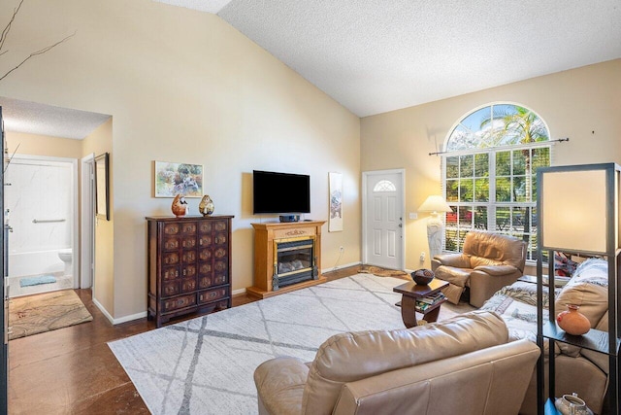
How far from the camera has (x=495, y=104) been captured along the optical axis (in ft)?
16.2

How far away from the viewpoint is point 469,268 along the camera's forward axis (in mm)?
4516

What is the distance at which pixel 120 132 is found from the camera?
353 centimetres

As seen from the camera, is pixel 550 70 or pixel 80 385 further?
pixel 550 70

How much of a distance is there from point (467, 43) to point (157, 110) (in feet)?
12.9

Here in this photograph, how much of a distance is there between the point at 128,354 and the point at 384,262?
4.74 metres

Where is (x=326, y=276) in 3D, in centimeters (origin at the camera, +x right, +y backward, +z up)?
(29, -563, -125)

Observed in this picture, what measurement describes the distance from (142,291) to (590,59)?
20.7 feet

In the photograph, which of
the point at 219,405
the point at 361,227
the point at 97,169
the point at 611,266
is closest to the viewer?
the point at 611,266

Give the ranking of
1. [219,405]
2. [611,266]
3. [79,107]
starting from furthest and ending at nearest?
[79,107] → [219,405] → [611,266]

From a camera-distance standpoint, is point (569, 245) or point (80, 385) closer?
point (569, 245)

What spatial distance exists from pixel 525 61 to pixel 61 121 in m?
5.87

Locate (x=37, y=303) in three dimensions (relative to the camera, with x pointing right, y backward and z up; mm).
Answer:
(-3632, -4129, -1277)

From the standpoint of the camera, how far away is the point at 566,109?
14.0ft

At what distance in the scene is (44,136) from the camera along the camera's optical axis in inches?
174

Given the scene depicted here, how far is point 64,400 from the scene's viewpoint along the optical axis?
2225 mm

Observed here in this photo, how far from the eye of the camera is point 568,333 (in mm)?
1524

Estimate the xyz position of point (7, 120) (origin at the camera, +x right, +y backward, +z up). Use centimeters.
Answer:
(-344, -352, 99)

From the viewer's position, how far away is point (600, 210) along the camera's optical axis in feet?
4.49

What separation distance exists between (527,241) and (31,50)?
21.3 ft

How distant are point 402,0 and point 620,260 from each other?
317cm

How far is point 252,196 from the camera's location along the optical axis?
4832mm
